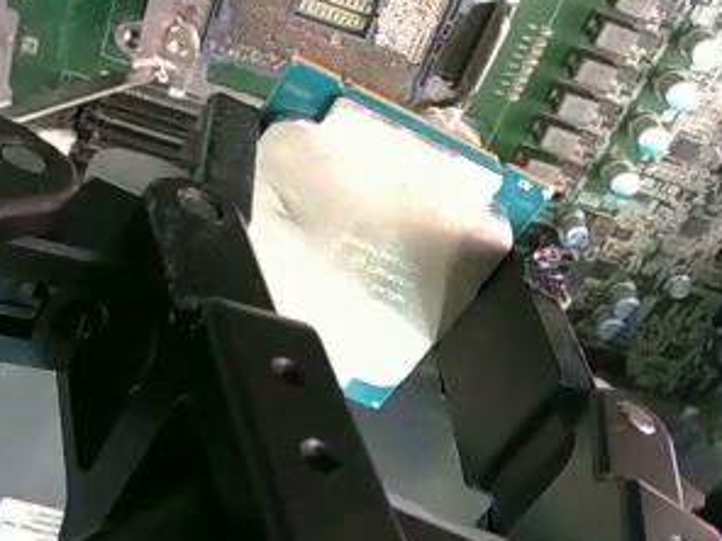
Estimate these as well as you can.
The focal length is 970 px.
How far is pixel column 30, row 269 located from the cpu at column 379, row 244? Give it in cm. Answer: about 6.0 centimetres
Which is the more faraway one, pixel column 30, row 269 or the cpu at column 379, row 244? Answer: the cpu at column 379, row 244
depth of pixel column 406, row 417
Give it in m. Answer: about 0.279 metres
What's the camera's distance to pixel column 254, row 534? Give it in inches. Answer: about 2.8 inches
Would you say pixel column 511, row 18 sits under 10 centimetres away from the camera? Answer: no
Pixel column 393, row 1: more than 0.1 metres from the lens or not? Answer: yes
